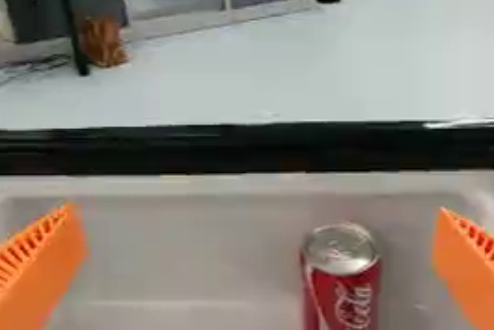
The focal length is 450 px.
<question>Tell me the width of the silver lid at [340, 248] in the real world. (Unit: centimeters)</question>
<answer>3.5</answer>
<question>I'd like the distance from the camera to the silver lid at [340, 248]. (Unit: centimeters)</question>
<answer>31.4</answer>
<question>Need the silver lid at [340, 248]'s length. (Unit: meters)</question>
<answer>0.050</answer>
